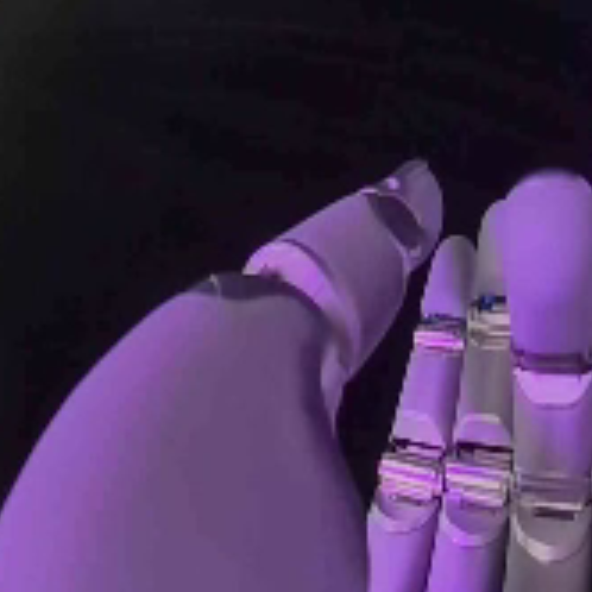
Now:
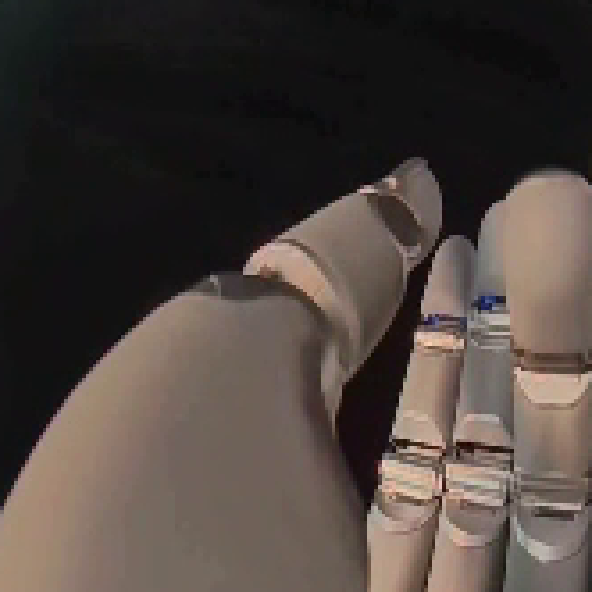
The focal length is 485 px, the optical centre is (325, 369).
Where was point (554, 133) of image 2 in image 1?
[565, 109]
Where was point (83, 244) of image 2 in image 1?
[93, 229]
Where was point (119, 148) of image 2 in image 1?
[128, 132]
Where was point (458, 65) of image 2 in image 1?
[467, 44]
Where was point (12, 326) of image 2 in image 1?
[23, 313]
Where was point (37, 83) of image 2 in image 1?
[44, 71]
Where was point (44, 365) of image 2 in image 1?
[56, 351]
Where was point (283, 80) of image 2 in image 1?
[291, 61]
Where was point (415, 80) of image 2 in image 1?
[424, 59]
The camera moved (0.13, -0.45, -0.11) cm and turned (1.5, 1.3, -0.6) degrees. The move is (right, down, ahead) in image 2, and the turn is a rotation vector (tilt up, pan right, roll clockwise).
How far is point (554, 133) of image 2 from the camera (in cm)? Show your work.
Match in image 1: (565, 109)
Lens distortion: too large to triangulate
Depth ~ 67.0 cm
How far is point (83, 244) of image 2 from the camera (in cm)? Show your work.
Match in image 1: (93, 229)
Lens distortion: too large to triangulate
Depth ~ 66.4 cm
